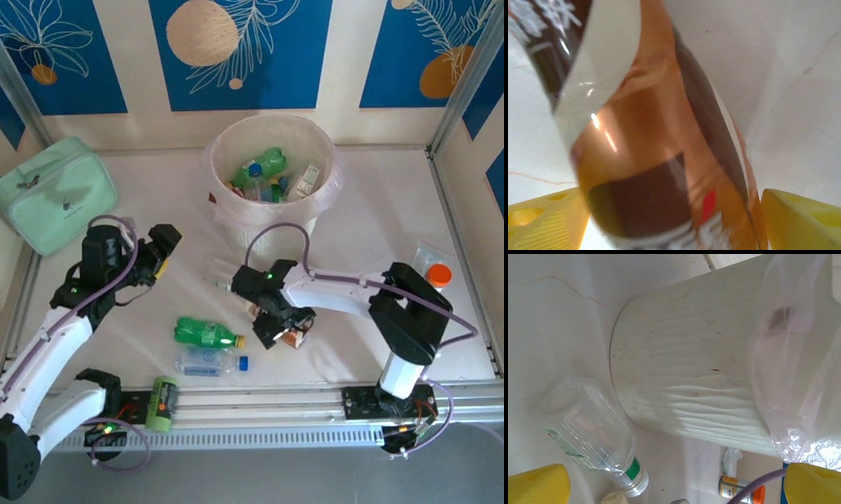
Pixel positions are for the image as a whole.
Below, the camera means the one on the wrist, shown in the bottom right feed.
### distance from pixel (x=587, y=496) to the thin liner near (x=810, y=361)?
~0.274 m.

### Is the thin liner near (x=810, y=361) in excess of 0.3 m from the lens? Reply YES or NO.
NO.

### Estimate the camera's range to pixel (x=510, y=308).
~0.215 m.

### Please report the distance between the lens and pixel (x=670, y=439).
~0.437 m.

### what depth is pixel (x=587, y=496) at
~0.281 m.

### Okay, pixel (x=711, y=472) versus pixel (x=670, y=445): which one's closer to the camera?
Pixel (x=670, y=445).

### How far from the camera would you say pixel (x=655, y=489) is?
~0.394 m.

